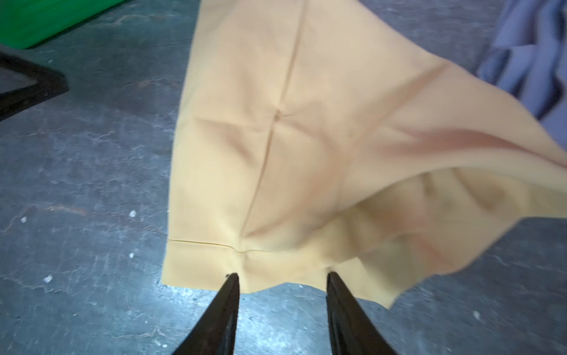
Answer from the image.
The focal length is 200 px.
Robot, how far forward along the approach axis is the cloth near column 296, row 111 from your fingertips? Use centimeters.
About 14 cm

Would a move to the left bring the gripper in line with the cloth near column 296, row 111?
No

